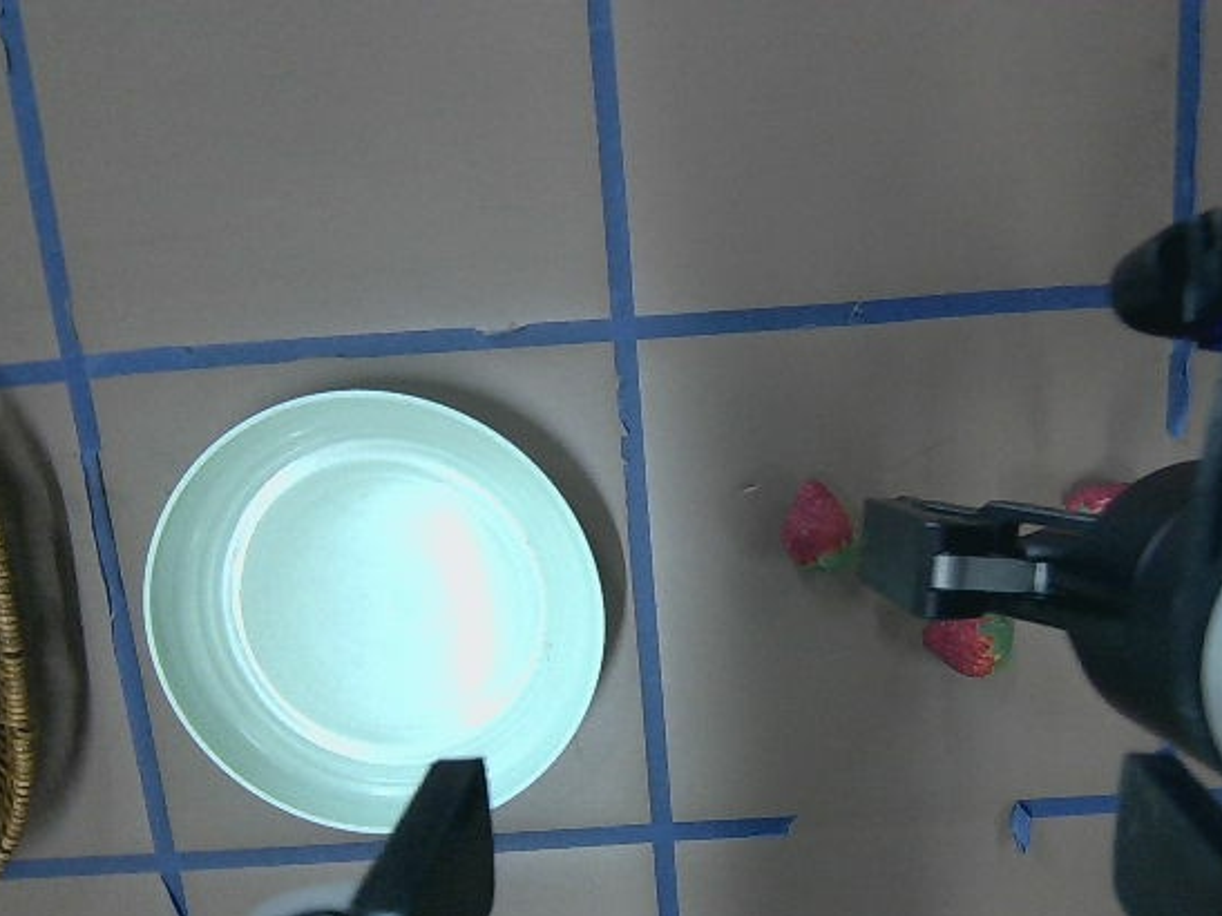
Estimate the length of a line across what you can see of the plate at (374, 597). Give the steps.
True size: about 19.6 cm
Opposite edges: (152, 659), (591, 556)
Apparent size = sqrt((591 - 152)^2 + (659 - 556)^2) = 451 px
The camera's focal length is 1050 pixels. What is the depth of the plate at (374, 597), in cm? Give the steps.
Distance from the camera = focal length * true size / apparent size = 1050 * 19.6 / 451 = 45.6 cm
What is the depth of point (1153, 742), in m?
0.492
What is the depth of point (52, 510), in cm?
46.3
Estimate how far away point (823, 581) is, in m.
0.472
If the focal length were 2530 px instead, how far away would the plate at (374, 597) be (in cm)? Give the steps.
Distance from the camera = focal length * true size / apparent size = 2530 * 19.6 / 451 = 110.0 cm
